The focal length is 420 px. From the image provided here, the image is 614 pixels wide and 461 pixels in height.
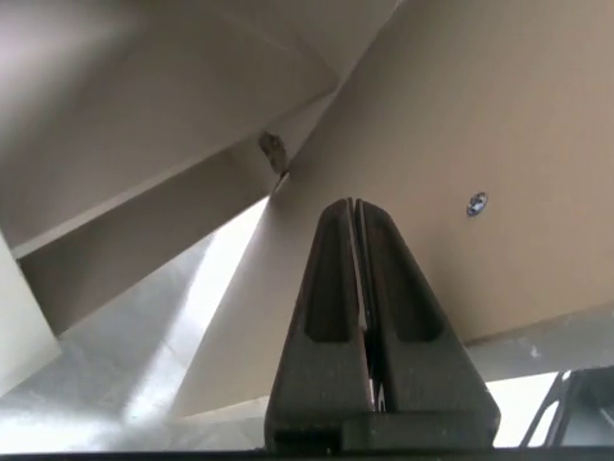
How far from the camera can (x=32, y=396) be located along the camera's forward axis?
0.584 meters

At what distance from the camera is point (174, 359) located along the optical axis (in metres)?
0.678

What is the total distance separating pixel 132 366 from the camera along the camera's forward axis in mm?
649

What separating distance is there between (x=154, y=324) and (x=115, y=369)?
86 millimetres

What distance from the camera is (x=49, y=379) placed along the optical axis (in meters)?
0.601

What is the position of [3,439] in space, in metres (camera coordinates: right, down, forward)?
(-0.401, 0.277, 0.553)

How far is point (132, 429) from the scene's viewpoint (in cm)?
61.8

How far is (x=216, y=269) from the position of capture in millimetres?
762

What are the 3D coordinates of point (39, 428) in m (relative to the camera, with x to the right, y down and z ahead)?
(-0.367, 0.271, 0.573)

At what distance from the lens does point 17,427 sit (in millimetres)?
564

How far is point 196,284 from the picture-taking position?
2.423 feet

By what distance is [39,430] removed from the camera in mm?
572

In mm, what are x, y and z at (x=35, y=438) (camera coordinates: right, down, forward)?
(-369, 283, 568)
